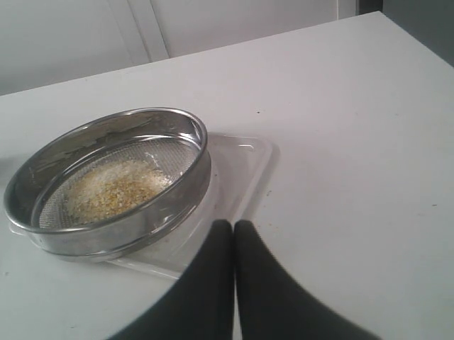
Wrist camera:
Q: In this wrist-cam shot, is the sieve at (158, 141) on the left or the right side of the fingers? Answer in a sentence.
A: For the sieve, it's left.
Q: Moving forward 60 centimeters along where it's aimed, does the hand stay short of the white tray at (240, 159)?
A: No.
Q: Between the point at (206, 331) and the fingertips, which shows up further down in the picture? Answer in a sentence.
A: The point at (206, 331) is further down in the picture.
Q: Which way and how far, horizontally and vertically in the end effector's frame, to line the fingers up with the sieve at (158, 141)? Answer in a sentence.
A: It's 8.6 centimeters to the left and 6.9 centimeters down.
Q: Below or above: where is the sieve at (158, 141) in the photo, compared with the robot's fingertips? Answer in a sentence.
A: The sieve at (158, 141) appears above the robot's fingertips in the photo.
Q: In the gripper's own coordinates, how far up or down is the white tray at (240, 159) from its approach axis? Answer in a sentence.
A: It's 7.7 centimeters down.
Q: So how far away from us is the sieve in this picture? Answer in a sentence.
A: It's roughly 45.6 centimeters from the lens.
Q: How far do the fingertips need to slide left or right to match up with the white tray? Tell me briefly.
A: Looks like 1.9 centimeters to the right.
